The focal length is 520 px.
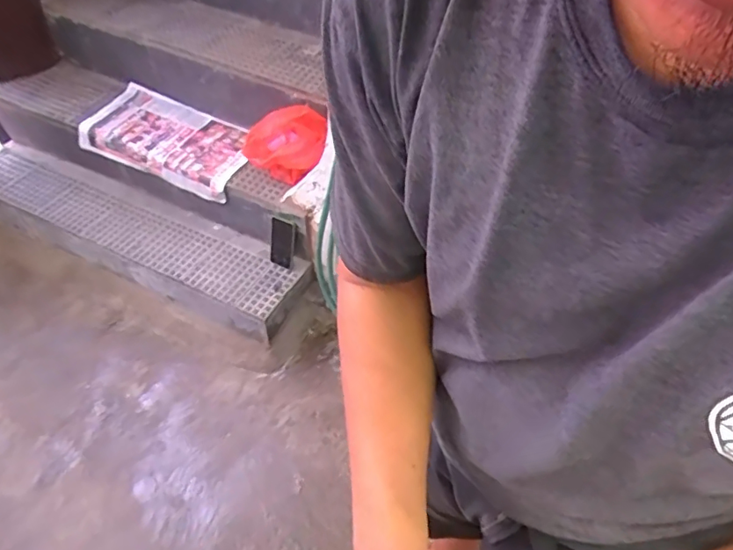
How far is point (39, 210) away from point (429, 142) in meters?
1.880

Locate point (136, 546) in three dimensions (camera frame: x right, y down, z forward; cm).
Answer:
(-58.7, 69.2, 132.3)

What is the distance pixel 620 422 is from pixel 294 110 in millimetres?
1317

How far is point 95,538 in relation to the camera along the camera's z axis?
1.333 meters

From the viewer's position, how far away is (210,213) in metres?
1.767

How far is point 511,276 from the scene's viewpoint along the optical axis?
0.964 feet

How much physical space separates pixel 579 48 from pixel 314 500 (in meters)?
1.316

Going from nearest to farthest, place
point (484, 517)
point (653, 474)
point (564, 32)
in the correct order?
point (564, 32) < point (653, 474) < point (484, 517)

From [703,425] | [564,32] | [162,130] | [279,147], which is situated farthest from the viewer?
[162,130]

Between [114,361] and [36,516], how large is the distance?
0.478 m

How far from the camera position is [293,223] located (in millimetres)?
1520

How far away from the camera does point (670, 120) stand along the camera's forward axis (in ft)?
0.637

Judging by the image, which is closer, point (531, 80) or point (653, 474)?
point (531, 80)

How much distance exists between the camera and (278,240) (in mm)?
1555

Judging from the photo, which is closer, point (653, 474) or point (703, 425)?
point (703, 425)

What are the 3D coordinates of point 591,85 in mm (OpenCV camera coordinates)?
(93, -78, 213)

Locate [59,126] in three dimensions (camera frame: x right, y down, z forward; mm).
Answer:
(-1074, -518, 1812)

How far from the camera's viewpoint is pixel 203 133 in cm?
163.7

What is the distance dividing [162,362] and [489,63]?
1667mm

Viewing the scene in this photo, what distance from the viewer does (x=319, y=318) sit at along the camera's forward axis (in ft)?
5.358

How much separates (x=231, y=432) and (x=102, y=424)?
0.416 m

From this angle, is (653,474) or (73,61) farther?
(73,61)

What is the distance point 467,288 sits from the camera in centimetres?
31.6
